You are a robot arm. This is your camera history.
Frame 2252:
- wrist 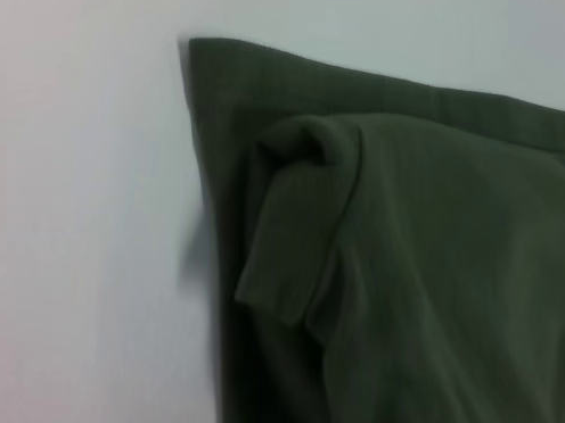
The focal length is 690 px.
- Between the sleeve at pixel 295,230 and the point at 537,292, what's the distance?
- 0.100 metres.
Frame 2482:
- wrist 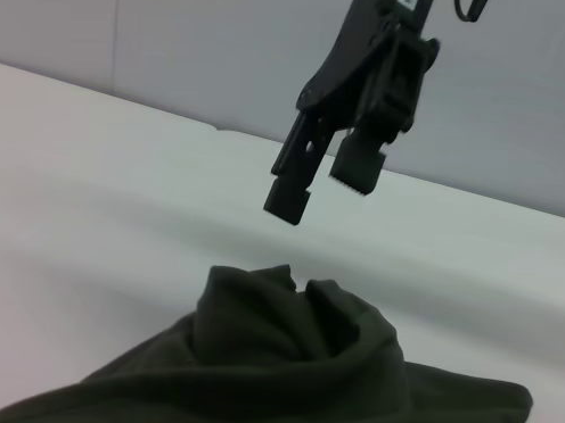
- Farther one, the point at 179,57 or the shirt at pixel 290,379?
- The point at 179,57.
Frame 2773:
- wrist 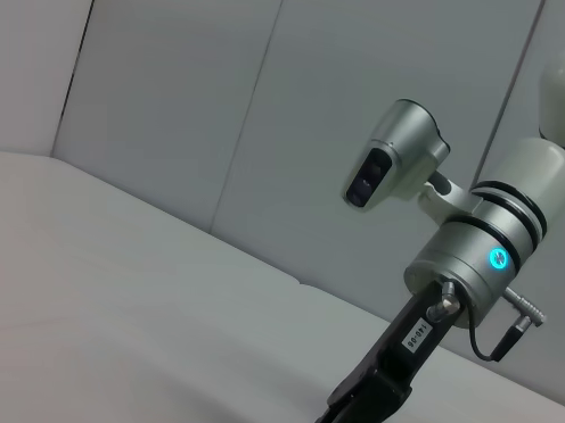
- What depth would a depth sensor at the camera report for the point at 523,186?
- 0.490 metres.
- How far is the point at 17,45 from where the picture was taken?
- 1.155 metres.
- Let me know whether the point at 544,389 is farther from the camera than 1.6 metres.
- No.
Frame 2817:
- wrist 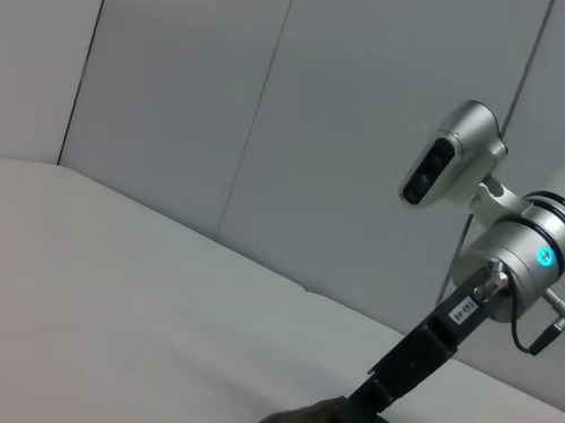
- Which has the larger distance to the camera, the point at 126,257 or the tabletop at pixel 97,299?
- The point at 126,257.
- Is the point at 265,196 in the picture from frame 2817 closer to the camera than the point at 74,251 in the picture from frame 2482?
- No.
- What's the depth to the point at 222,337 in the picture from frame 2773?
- 0.714 metres.
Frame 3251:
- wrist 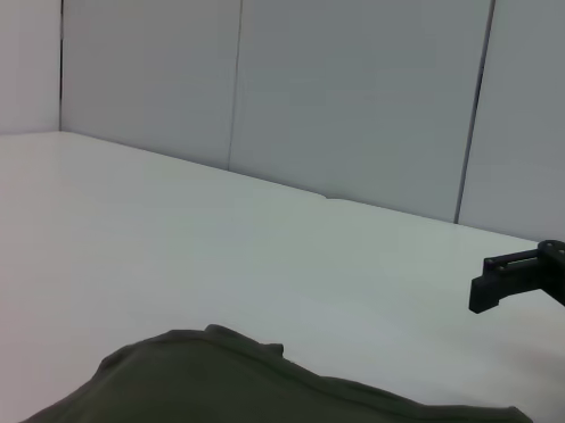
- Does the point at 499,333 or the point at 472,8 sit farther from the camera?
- The point at 472,8.
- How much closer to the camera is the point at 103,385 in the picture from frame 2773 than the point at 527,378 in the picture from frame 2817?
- 0.341 metres.
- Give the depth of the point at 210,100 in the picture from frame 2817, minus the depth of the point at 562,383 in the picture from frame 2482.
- 0.631 metres.
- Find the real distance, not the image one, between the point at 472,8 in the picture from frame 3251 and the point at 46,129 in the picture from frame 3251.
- 0.780 metres.
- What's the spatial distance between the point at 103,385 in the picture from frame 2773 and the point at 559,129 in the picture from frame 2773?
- 0.394 metres.
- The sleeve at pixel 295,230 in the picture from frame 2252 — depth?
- 0.173 metres.
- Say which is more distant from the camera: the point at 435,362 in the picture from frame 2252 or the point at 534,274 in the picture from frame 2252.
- The point at 534,274 in the picture from frame 2252.
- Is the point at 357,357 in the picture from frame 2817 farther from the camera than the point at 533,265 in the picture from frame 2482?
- Yes.
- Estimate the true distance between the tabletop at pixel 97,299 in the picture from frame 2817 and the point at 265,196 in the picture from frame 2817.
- 0.411 metres.
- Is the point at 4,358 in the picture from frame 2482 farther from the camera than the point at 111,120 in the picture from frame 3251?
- No.
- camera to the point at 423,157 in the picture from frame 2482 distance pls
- 0.890 metres.
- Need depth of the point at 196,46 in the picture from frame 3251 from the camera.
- 1.095 metres.
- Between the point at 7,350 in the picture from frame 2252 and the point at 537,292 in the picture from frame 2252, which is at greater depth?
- The point at 537,292 in the picture from frame 2252.
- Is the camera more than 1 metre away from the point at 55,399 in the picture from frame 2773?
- No.
